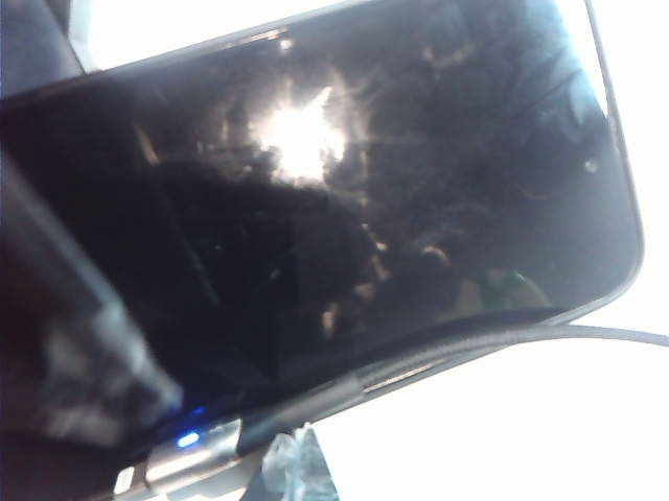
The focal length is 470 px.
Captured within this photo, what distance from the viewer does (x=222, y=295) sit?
0.118m

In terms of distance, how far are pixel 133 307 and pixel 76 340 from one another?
1.6 cm

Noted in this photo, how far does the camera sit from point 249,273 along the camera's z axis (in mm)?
120

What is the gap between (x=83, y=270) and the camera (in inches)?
4.91

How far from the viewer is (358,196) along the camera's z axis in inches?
5.00

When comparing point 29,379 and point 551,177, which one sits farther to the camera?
point 551,177

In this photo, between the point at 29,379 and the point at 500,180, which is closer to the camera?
the point at 29,379

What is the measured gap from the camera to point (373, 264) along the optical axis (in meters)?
0.129

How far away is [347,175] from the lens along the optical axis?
0.413ft

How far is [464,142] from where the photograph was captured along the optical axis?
0.131m

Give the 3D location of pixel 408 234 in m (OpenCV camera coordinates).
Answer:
(0.018, -0.004, 0.129)

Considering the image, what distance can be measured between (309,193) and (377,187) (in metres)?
0.018

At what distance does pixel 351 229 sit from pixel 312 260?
0.014 metres

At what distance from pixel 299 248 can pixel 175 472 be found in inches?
2.28

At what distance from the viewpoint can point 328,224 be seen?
12.6 centimetres

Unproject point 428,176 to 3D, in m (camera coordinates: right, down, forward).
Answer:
(0.024, -0.020, 0.129)
